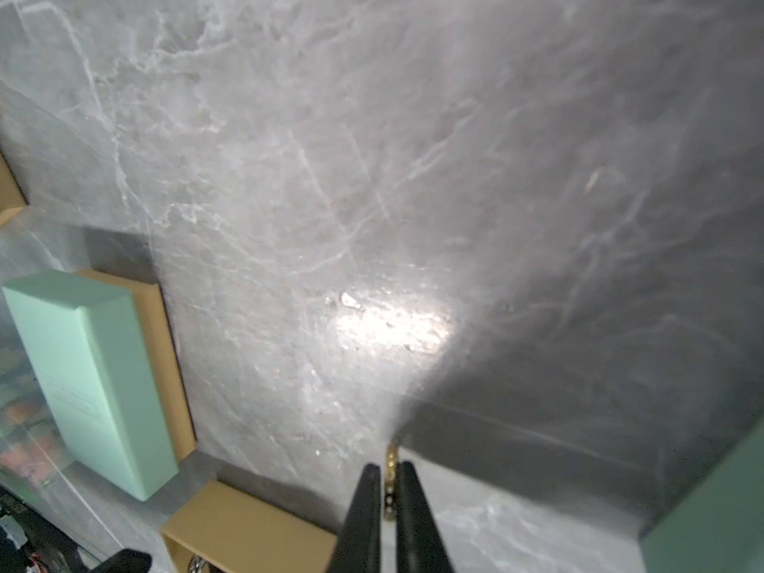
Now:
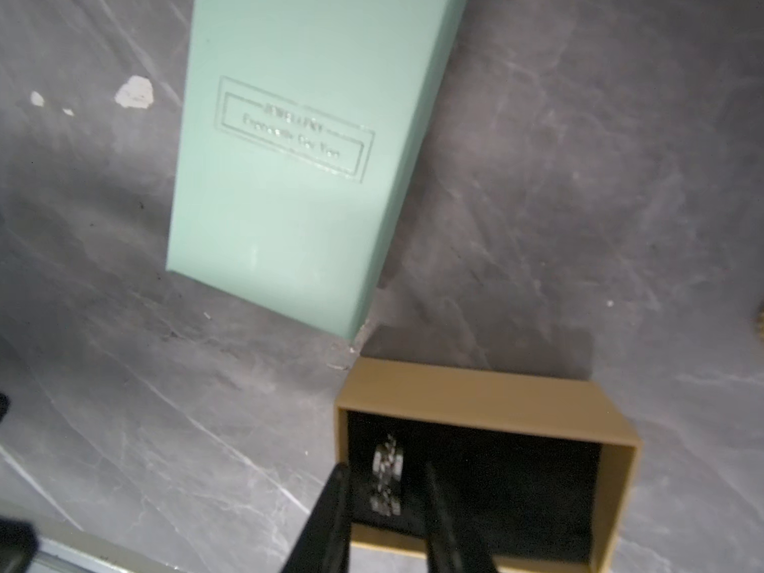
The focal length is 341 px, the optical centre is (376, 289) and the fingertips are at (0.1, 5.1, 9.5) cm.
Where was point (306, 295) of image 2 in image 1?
[118, 476]
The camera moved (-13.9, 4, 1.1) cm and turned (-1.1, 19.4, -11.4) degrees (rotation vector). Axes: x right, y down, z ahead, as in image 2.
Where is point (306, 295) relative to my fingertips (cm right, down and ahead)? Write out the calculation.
Same point in image 1: (118, 476)
Lens distortion: small
Corrected for the turn = (118, 476) rotated by (1.1, -19.4, 11.4) degrees = (-190, 459)
Parallax in x = -190 - 306 = -496 px
Pixels from centre = -190 - 376 = -566 px
Depth = (focal length * move right - pixels from centre * move ahead) / parallax = (341 * (-13.9) - (-566) * 1.1) / (-496) = (-4739.9 - (-622.6)) / (-496) = -4117.3 / (-496) = 8.3 cm
Right of the camera = (x - centre x) * depth / focal length = (306 - 376) * 8.3 / 341 = -1.7 cm
Down from the camera = (y - centre y) * depth / focal length = (295 - 289) * 8.3 / 341 = 0.1 cm
Offset = (right, down, depth) - fingertips = (-1.7, 0.1, 8.3) - (0.1, 5.1, 9.5) = (-1.8, -5.0, -1.2) cm
Between the fingers? no
